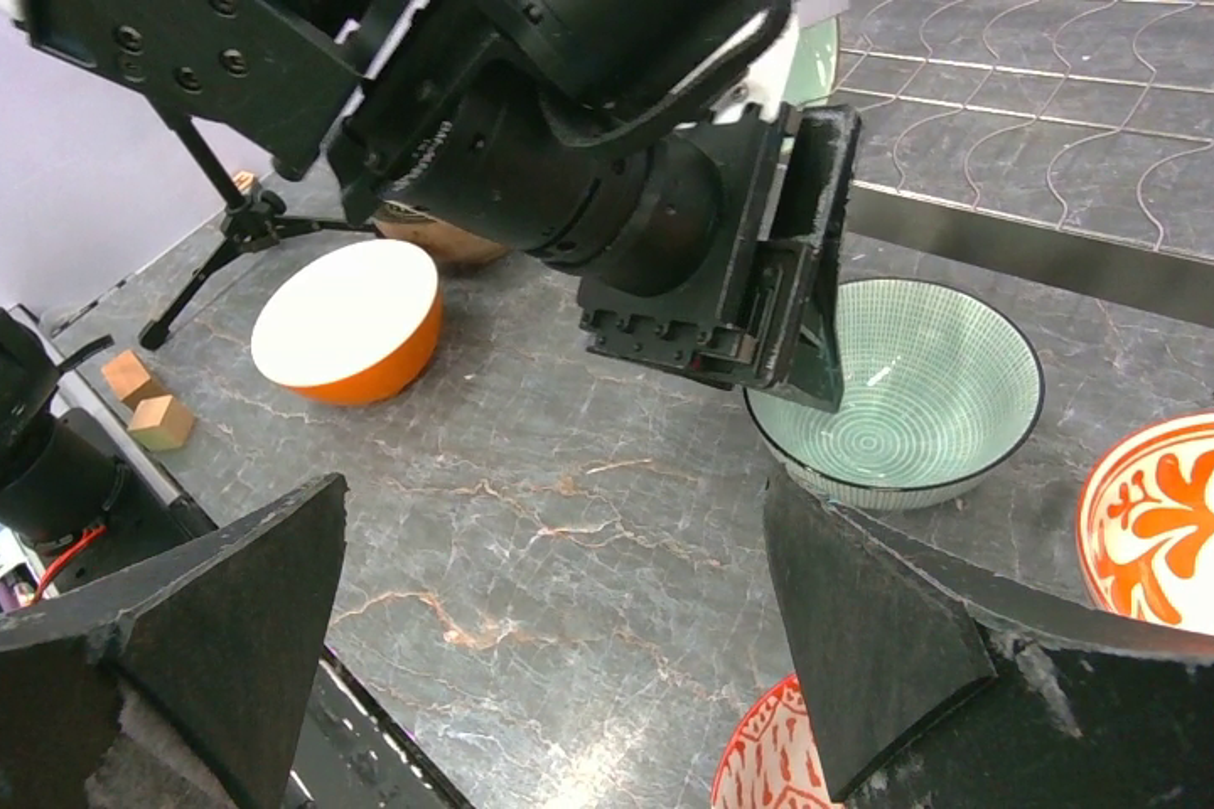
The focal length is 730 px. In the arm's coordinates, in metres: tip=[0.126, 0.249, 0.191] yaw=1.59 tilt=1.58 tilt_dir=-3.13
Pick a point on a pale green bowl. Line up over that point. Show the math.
Pale green bowl: at (934, 420)
Where the gripper would land: (683, 738)
Offset right in the image ≈ 0.126 m
Offset up in the image ≈ 0.118 m
Image right, in the arm's axes = (cos(yaw), sin(yaw)) = (cos(1.59), sin(1.59)) = (-0.019, 1.000)
Image up, in the arm's axes = (-sin(yaw), cos(yaw)) = (-1.000, -0.019)
Move = offset right × image right + offset up × image up = 0.126 × (-0.019, 1.000) + 0.118 × (-1.000, -0.019) = (-0.120, 0.124) m
Goal = tip + move = (0.126, 0.249) + (-0.120, 0.124) = (0.006, 0.373) m
Distance to move = √((-0.120)² + 0.124²) = 0.173 m
Already lined up (within 0.02 m)? 0.173 ≥ 0.02, so no
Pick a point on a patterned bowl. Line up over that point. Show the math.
Patterned bowl: at (1177, 509)
Where the gripper would land: (683, 738)
Offset right in the image ≈ 0.191 m
Offset up in the image ≈ 0.057 m
Image right, in the arm's axes = (cos(yaw), sin(yaw)) = (cos(1.59), sin(1.59)) = (-0.019, 1.000)
Image up, in the arm's axes = (-sin(yaw), cos(yaw)) = (-1.000, -0.019)
Move = offset right × image right + offset up × image up = 0.191 × (-0.019, 1.000) + 0.057 × (-1.000, -0.019) = (-0.061, 0.190) m
Goal = tip + move = (0.126, 0.249) + (-0.061, 0.190) = (0.065, 0.439) m
Distance to move = √((-0.061)² + 0.190²) = 0.200 m
Already lined up (within 0.02 m)? 0.200 ≥ 0.02, so no
